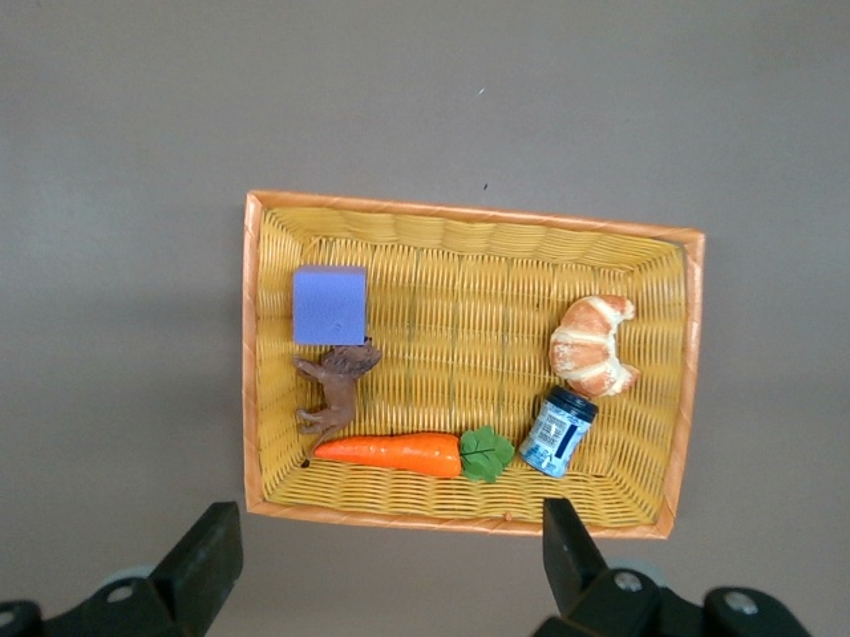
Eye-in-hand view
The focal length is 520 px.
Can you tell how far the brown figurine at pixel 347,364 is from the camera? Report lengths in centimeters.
46.7cm
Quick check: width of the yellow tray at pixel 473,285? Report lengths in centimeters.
39.1cm
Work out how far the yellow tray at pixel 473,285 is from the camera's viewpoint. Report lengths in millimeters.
495mm
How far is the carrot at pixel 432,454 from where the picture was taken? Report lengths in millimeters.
481mm
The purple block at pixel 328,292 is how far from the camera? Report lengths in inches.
16.7in
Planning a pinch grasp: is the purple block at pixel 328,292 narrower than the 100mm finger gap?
yes
